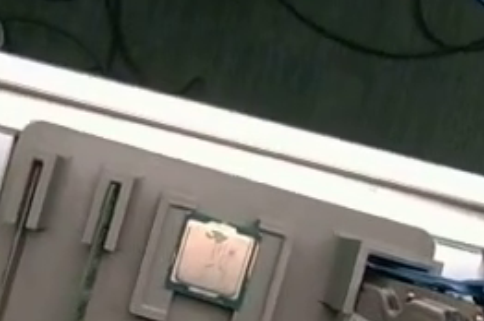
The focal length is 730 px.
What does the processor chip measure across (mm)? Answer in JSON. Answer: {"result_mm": 34}
